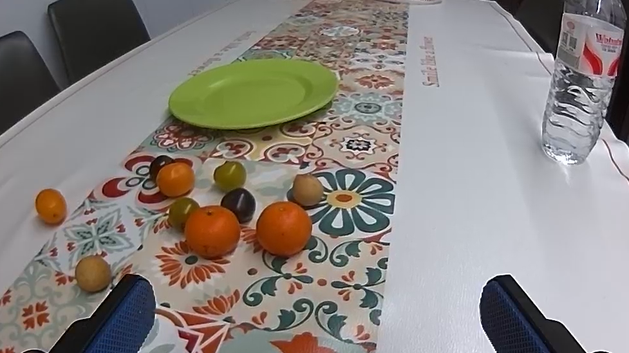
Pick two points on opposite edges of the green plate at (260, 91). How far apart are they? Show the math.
Actual size ≈ 21.8 cm
Edge pixels: (169, 106), (337, 81)
Size in pixels = √((337 - 169)² + (106 - 81)²) = 170 px
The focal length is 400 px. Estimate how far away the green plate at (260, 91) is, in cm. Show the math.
Distance from the camera = focal length · actual size / size in pixels = 400 · 21.8 / 170 = 51.3 cm
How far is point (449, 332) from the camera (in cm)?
22.0
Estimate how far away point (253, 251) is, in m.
0.29
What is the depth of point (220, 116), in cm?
46.7
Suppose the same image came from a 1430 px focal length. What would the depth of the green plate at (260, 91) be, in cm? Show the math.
Distance from the camera = focal length · actual size / size in pixels = 1430 · 21.8 / 170 = 183.4 cm
